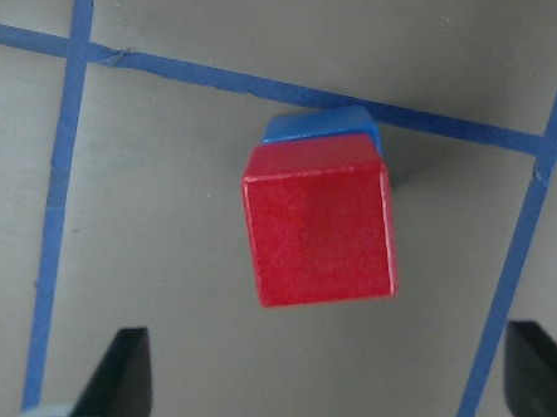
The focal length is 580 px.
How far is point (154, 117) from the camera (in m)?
0.29
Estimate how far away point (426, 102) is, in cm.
28.6
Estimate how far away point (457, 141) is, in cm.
28.9
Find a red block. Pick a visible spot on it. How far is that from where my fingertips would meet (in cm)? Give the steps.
Where the fingertips would meet: at (323, 337), depth ≈ 16.0 cm
Red block: at (316, 195), depth ≈ 19.8 cm
Ahead = object depth − fingertip depth = 19.8 − 16.0 = 3.8 cm
Right of the fingertips ≈ 0.0 cm
Down from the fingertips ≈ -3.5 cm
Total distance = √(ahead² + right² + down²) = √(3.8² + 0.0² + (-3.5)²) = 5.2 cm
